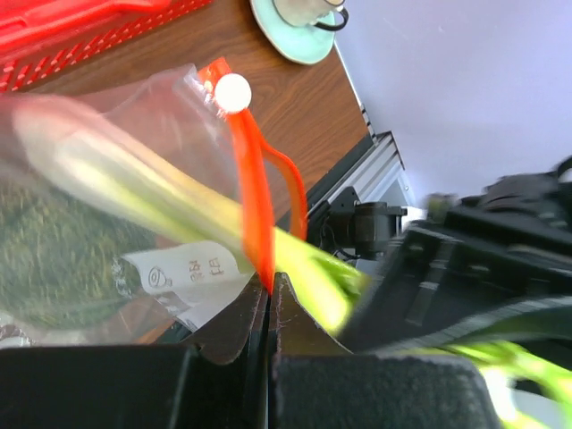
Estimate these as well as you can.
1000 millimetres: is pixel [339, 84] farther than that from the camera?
nope

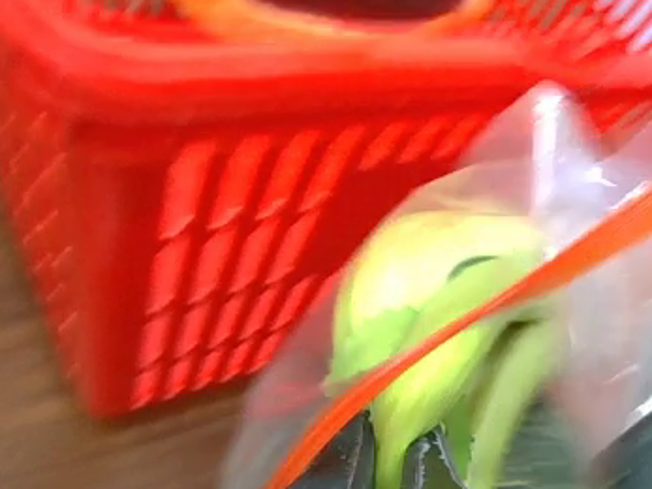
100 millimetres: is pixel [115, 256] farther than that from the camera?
yep

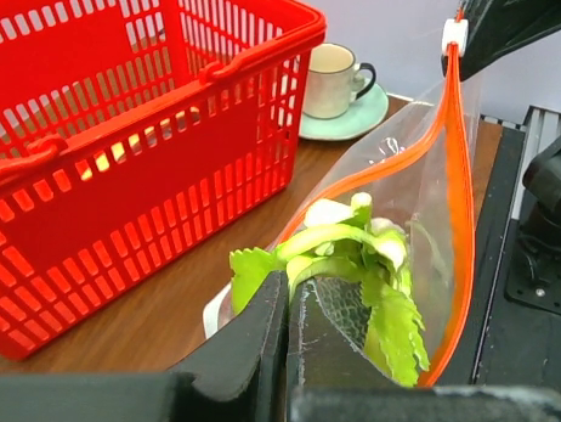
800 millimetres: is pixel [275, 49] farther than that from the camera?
nope

